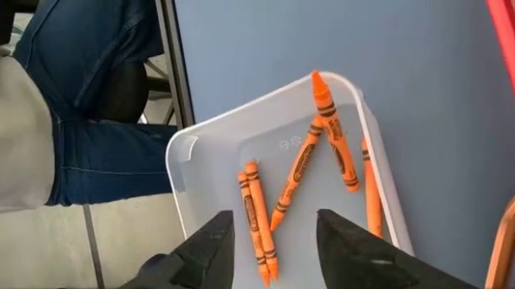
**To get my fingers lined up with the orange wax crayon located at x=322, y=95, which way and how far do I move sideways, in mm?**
23 right

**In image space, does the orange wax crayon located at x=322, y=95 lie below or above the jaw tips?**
above

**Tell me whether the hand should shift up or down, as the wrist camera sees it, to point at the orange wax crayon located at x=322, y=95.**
up

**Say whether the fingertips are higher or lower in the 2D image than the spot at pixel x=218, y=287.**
higher

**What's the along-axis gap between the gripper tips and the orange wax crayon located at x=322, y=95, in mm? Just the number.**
53

